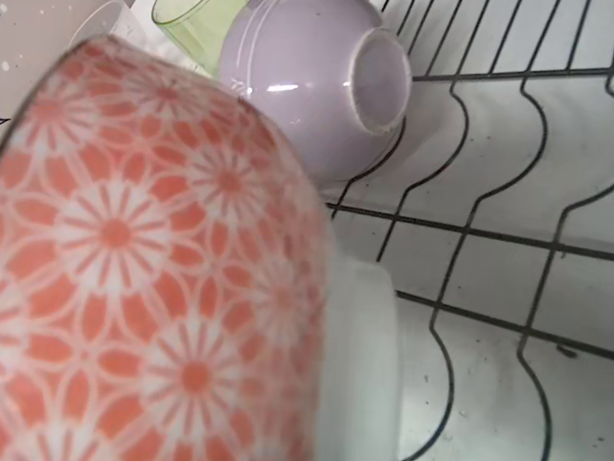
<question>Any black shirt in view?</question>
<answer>no</answer>
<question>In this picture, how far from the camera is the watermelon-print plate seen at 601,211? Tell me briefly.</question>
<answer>I don't see any watermelon-print plate in this image.</answer>
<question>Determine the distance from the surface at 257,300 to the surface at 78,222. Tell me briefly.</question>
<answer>approx 2.4 cm</answer>
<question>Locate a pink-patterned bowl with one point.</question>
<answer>121,344</answer>
